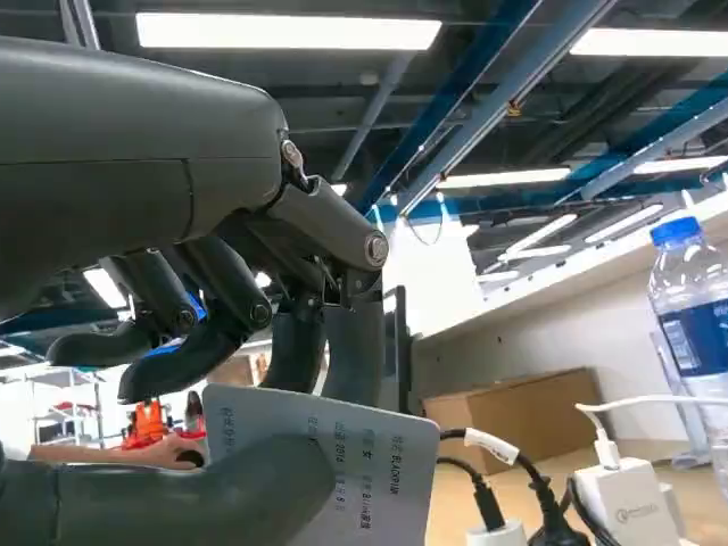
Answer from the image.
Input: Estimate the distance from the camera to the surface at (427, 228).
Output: Around 4.78 metres.
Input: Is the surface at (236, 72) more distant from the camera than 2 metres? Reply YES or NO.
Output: YES.
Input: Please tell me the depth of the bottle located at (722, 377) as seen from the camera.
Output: Around 0.33 metres.
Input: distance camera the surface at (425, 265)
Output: Around 4.61 metres.
